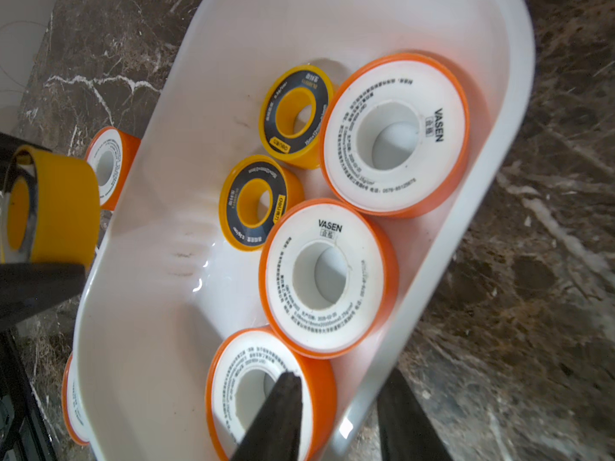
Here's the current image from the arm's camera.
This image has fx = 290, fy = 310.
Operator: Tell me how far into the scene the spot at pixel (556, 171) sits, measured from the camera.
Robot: The distance between the lens and the spot at pixel (556, 171) is 4.5 inches.
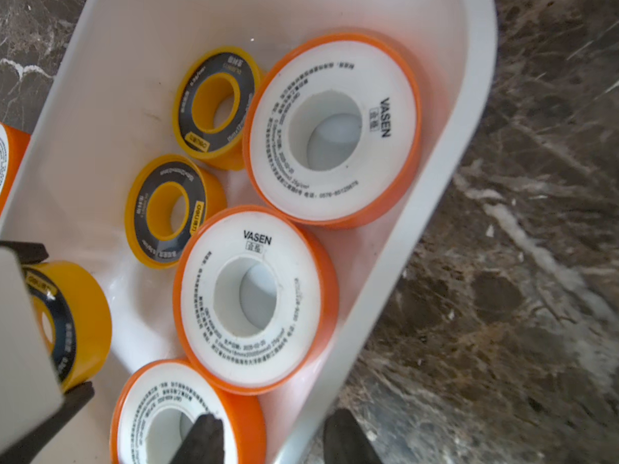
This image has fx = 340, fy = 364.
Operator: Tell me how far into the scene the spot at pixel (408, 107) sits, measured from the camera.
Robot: The distance between the lens and the spot at pixel (408, 107) is 5.0 inches.
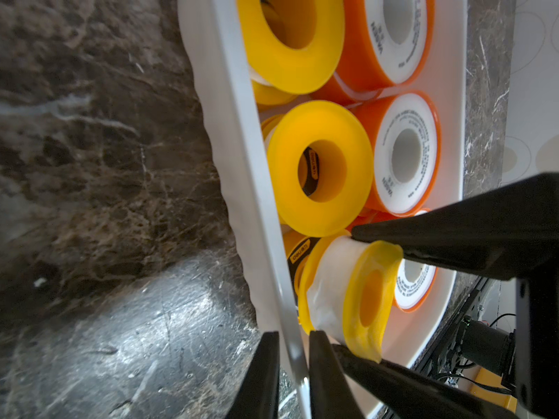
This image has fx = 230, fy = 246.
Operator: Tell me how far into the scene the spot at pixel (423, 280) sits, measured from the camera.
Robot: The distance between the lens and the spot at pixel (423, 280) is 6.9 inches.
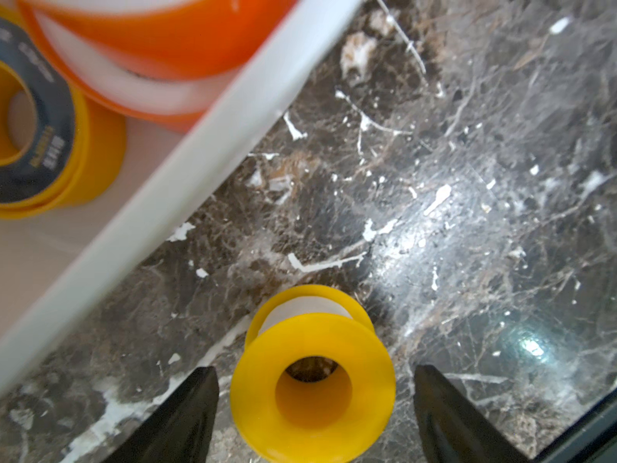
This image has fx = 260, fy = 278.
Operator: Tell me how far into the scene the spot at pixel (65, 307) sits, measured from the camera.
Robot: The distance between the lens and the spot at pixel (65, 307) is 1.5 inches.
